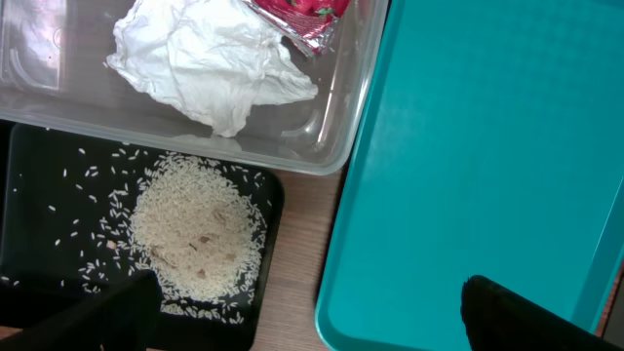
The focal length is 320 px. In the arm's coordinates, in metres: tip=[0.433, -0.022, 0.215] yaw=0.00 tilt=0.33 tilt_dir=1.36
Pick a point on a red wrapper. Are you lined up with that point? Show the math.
Red wrapper: pixel (304, 19)
Where the gripper would land: (296, 180)
Gap right in the picture: about 0.005 m
Gap up in the picture: about 0.138 m
Picture right, in the arm's axes = (cos(yaw), sin(yaw)) = (cos(0.00), sin(0.00)) = (1.000, 0.000)
Picture up, in the arm's axes = (-sin(yaw), cos(yaw)) = (0.000, 1.000)
Move = gap right * picture right + gap up * picture up = 0.005 * (1.000, 0.000) + 0.138 * (0.000, 1.000) = (0.005, 0.138) m
Goal = tip + move = (0.433, -0.022) + (0.005, 0.138) = (0.438, 0.116) m
Distance to move = sqrt(0.005^2 + 0.138^2) = 0.138 m
Lined up (within 0.02 m)? 0.138 >= 0.02, so no
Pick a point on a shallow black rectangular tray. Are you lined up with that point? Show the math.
Shallow black rectangular tray: pixel (44, 152)
Where the gripper would land: (296, 180)
Gap right in the picture: about -0.236 m
Gap up in the picture: about 0.025 m
Picture right, in the arm's axes = (cos(yaw), sin(yaw)) = (cos(0.00), sin(0.00)) = (1.000, 0.000)
Picture up, in the arm's axes = (-sin(yaw), cos(yaw)) = (0.000, 1.000)
Move = gap right * picture right + gap up * picture up = -0.236 * (1.000, 0.000) + 0.025 * (0.000, 1.000) = (-0.236, 0.025) m
Goal = tip + move = (0.433, -0.022) + (-0.236, 0.025) = (0.197, 0.003) m
Distance to move = sqrt((-0.236)^2 + 0.025^2) = 0.237 m
Lined up (within 0.02 m)? 0.237 >= 0.02, so no
